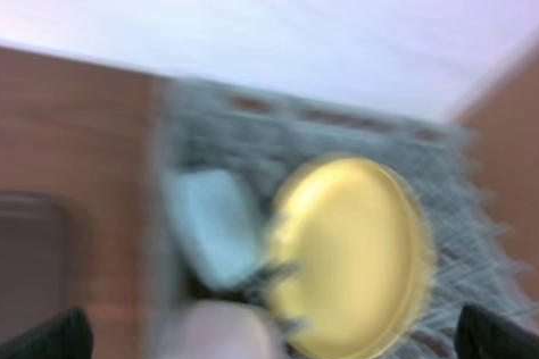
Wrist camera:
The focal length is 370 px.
Q1. Left/right offset of the plate located at (349,232) with respect to the end effector?
A1. Maybe 8 cm to the right.

Q2. Determine the axial distance between the fingertips and the plate located at (349,232).
A2. Still 25 cm.

